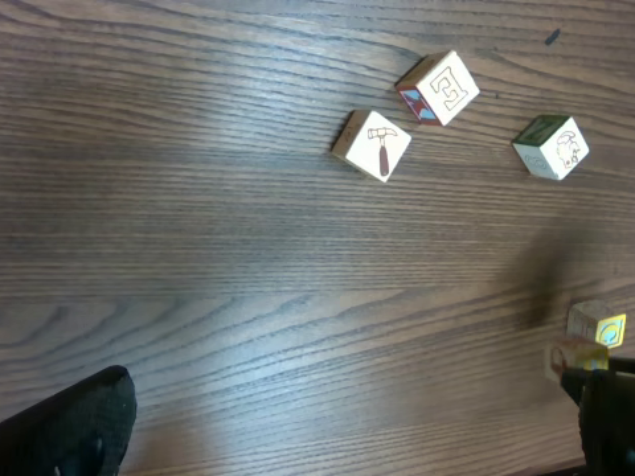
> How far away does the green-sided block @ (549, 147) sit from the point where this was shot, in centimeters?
27.4
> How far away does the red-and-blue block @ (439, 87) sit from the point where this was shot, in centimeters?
24.0
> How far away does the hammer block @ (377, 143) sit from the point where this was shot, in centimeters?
23.8
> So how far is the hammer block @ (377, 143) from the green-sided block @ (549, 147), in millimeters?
118
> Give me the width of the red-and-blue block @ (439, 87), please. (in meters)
0.038
